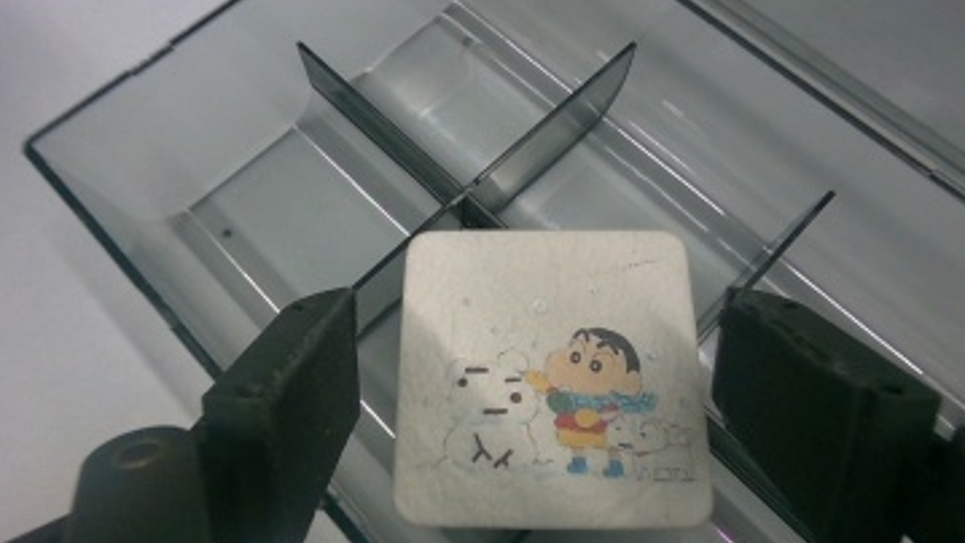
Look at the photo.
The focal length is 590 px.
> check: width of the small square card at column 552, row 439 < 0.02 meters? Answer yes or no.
no
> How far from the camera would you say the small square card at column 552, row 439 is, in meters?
Close to 0.104 meters.
